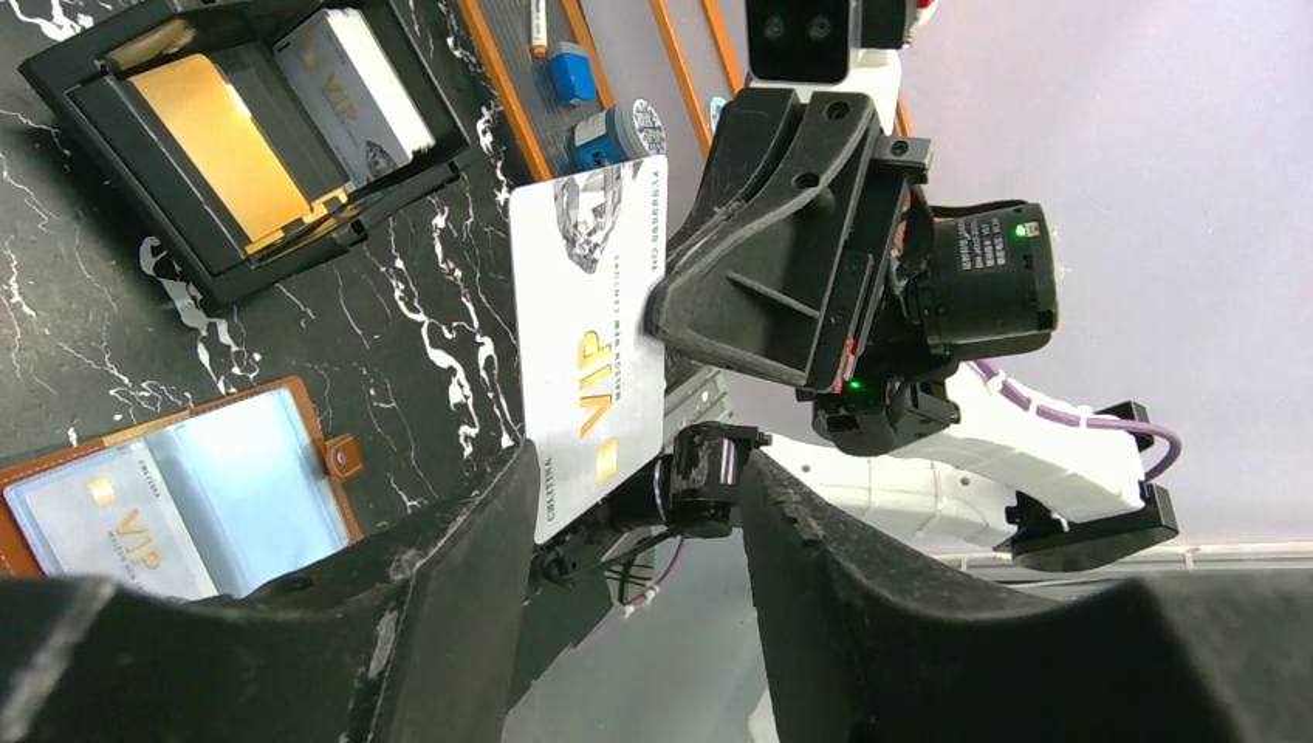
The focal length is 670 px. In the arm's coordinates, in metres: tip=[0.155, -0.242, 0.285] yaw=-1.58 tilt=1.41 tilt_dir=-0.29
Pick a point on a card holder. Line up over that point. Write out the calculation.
Card holder: pixel (248, 468)
Going straight down, the gripper lands at: (561, 468)
Gap right in the image ≈ 0.053 m, ignoring height (the point only appears left of the landing spot because of the viewpoint)
Gap up in the image ≈ 0.040 m
Image right, in the arm's axes = (cos(yaw), sin(yaw)) = (cos(-1.58), sin(-1.58)) = (-0.009, -1.000)
Image up, in the arm's axes = (-sin(yaw), cos(yaw)) = (1.000, -0.009)
Move = gap right · image right + gap up · image up = 0.053 · (-0.009, -1.000) + 0.040 · (1.000, -0.009) = (0.040, -0.053) m
Goal = tip + move = (0.155, -0.242) + (0.040, -0.053) = (0.195, -0.295) m
Length of the move = √(0.040² + (-0.053)²) = 0.066 m
Lined up before moving (within 0.02 m)? 0.066 ≥ 0.02, so no
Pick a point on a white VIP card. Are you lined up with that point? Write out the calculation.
White VIP card: pixel (586, 217)
Going straight down, the gripper lands at: (561, 468)
Gap right in the image ≈ -0.028 m, ignoring height (the point only appears right of the landing spot because of the viewpoint)
Gap up in the image ≈ 0.045 m
Image right, in the arm's axes = (cos(yaw), sin(yaw)) = (cos(-1.58), sin(-1.58)) = (-0.009, -1.000)
Image up, in the arm's axes = (-sin(yaw), cos(yaw)) = (1.000, -0.009)
Move = gap right · image right + gap up · image up = -0.028 · (-0.009, -1.000) + 0.045 · (1.000, -0.009) = (0.045, 0.028) m
Goal = tip + move = (0.155, -0.242) + (0.045, 0.028) = (0.200, -0.214) m
Length of the move = √(0.045² + 0.028²) = 0.053 m
Lined up (within 0.02 m)? 0.053 ≥ 0.02, so no
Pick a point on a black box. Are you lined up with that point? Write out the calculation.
Black box: pixel (234, 262)
Going straight down, the gripper lands at: (561, 468)
Gap right in the image ≈ 0.010 m, ignoring height (the point only appears left of the landing spot because of the viewpoint)
Gap up in the image ≈ 0.128 m
Image right, in the arm's axes = (cos(yaw), sin(yaw)) = (cos(-1.58), sin(-1.58)) = (-0.009, -1.000)
Image up, in the arm's axes = (-sin(yaw), cos(yaw)) = (1.000, -0.009)
Move = gap right · image right + gap up · image up = 0.010 · (-0.009, -1.000) + 0.128 · (1.000, -0.009) = (0.128, -0.011) m
Goal = tip + move = (0.155, -0.242) + (0.128, -0.011) = (0.283, -0.253) m
Length of the move = √(0.128² + (-0.011)²) = 0.128 m
Lined up (within 0.02 m)? 0.128 ≥ 0.02, so no
